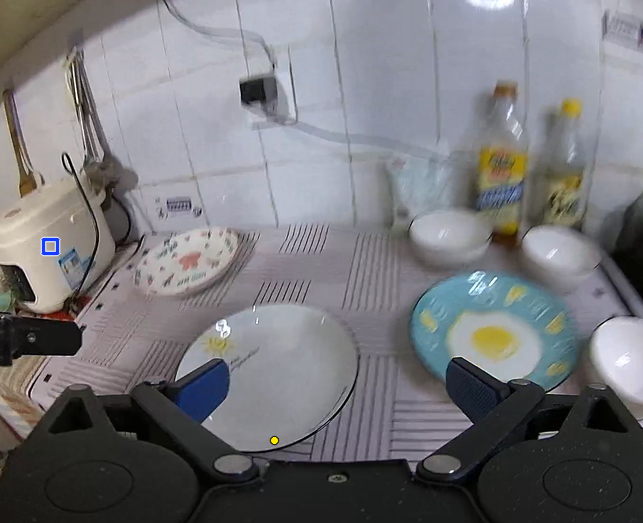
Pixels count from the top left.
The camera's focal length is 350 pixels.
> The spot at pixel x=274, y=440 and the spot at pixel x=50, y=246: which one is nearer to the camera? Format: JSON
{"value": "spot at pixel x=274, y=440"}
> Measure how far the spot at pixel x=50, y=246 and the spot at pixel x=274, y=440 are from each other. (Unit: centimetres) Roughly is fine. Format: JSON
{"value_cm": 52}
